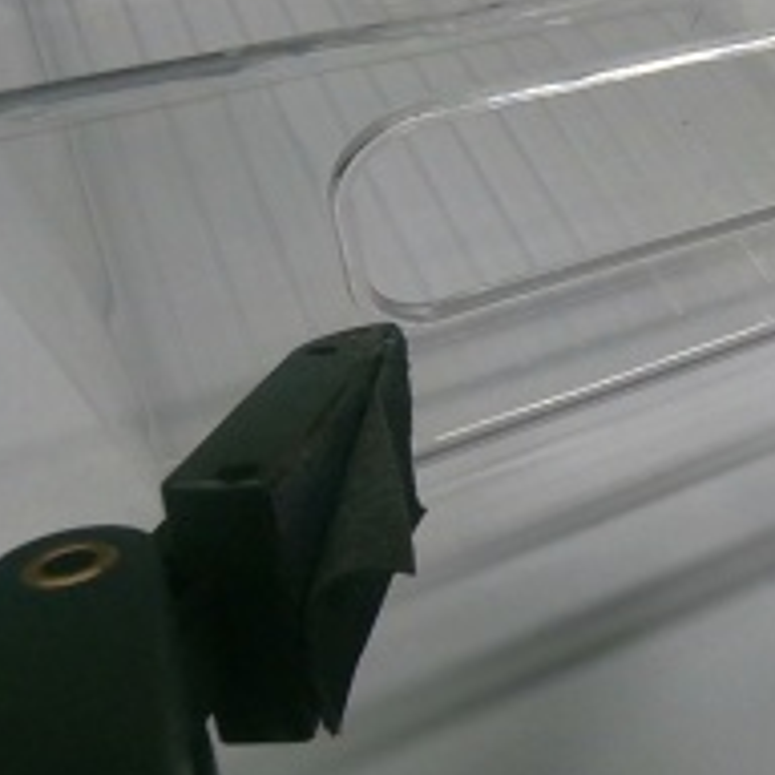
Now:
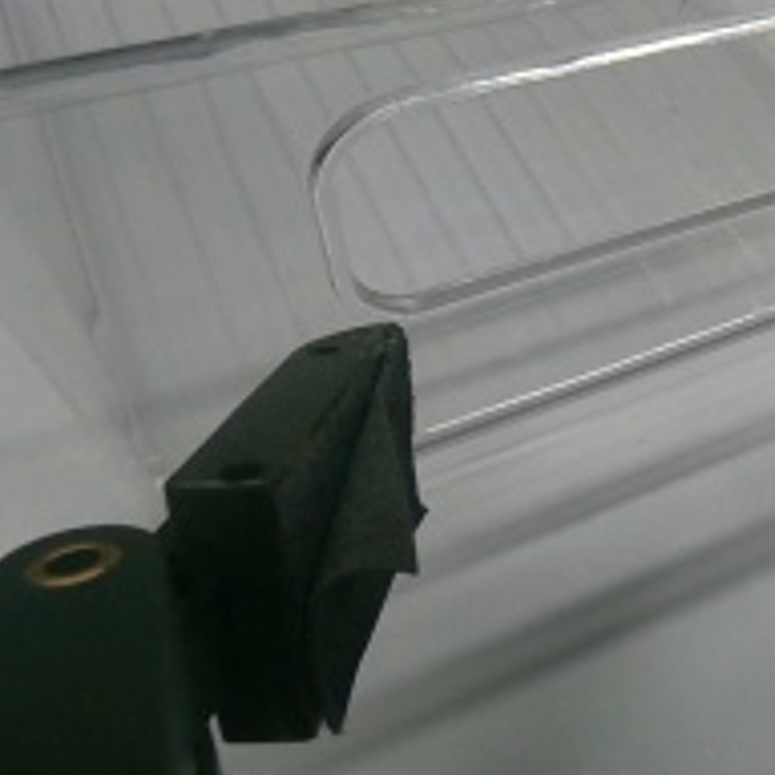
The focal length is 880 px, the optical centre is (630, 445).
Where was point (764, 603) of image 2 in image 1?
[771, 610]
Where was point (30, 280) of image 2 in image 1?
[57, 287]
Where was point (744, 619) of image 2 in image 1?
[751, 626]
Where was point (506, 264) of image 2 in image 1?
[518, 274]
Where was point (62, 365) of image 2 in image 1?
[86, 370]
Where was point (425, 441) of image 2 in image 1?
[434, 449]
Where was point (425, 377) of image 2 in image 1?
[435, 384]
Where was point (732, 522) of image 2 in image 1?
[740, 530]
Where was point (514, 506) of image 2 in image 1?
[524, 512]
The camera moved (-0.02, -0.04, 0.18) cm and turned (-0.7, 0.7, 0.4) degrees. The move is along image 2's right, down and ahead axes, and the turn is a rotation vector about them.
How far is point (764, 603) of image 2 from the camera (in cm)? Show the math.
In image 1: (771, 610)
Lens distortion: small
With the camera's turn undone = (771, 610) rotated by (0.7, -0.7, -0.4) degrees = (761, 598)
Parallax in y = 598 − 603 = -5 px, too small to triangulate
Depth ≈ 14.1 cm
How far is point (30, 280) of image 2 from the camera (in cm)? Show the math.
In image 1: (57, 287)
Lens distortion: small
With the camera's turn undone = (57, 287) rotated by (0.7, -0.7, -0.4) degrees = (39, 279)
Parallax in x = 39 − 30 = 9 px, too small to triangulate
Depth ≈ 8.6 cm
